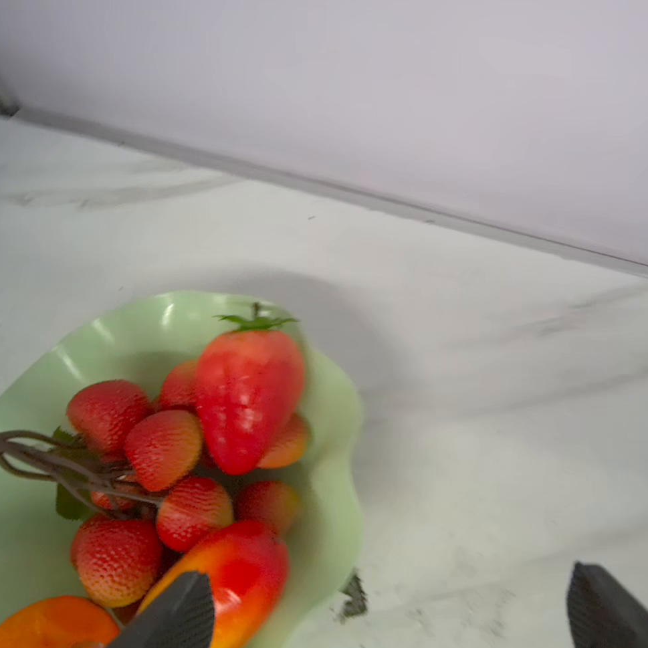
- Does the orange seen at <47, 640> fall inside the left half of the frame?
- Yes
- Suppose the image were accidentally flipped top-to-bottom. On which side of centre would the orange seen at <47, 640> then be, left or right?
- Left
